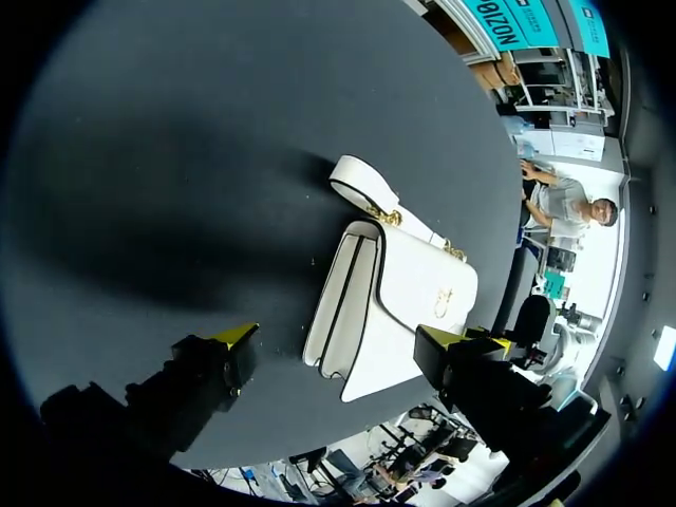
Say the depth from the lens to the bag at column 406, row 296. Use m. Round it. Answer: 0.16 m
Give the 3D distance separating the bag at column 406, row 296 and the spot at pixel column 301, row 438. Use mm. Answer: 239 mm
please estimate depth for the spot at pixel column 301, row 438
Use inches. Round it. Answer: 8 in
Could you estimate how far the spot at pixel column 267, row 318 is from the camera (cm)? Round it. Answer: 16 cm
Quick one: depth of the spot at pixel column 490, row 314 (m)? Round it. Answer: 0.52 m
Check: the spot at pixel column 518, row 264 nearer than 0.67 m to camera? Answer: no
